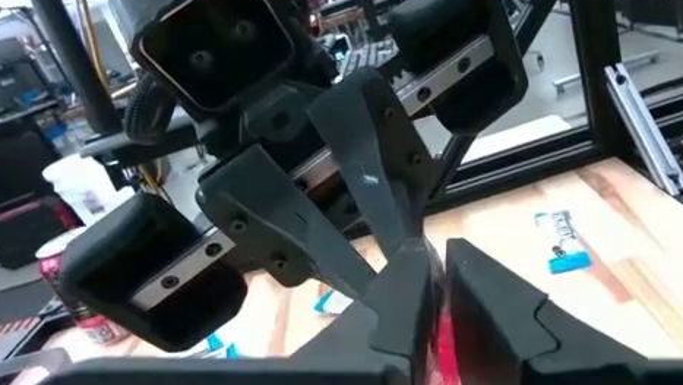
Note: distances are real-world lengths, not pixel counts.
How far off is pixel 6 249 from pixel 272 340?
391.0cm

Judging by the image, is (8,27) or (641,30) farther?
(8,27)

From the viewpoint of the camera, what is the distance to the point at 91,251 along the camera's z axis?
0.173m

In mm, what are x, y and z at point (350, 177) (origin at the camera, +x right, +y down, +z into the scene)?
(3, -5, 152)

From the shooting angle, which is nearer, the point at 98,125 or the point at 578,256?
the point at 578,256

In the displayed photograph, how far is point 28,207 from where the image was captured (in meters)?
3.573

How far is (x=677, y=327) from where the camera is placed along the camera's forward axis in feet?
0.981

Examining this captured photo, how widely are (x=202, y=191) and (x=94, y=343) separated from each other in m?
0.503

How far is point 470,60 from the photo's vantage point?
0.590 ft

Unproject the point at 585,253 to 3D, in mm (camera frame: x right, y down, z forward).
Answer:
(210, 53, 387)

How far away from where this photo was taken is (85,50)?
939 mm

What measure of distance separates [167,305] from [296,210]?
79 millimetres

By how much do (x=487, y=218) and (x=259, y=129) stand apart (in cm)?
38.3

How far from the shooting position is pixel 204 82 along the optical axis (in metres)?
0.170

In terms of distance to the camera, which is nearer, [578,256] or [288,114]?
[288,114]

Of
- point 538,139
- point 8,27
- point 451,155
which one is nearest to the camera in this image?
point 451,155

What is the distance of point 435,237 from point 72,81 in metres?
0.787

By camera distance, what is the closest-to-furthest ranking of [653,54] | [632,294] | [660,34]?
[632,294]
[653,54]
[660,34]

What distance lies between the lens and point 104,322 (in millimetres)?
548

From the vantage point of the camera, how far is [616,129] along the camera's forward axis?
1.632ft

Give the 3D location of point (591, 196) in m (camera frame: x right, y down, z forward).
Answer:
(0.261, 0.005, 0.467)

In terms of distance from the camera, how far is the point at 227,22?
161mm

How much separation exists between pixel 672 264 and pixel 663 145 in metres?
0.147
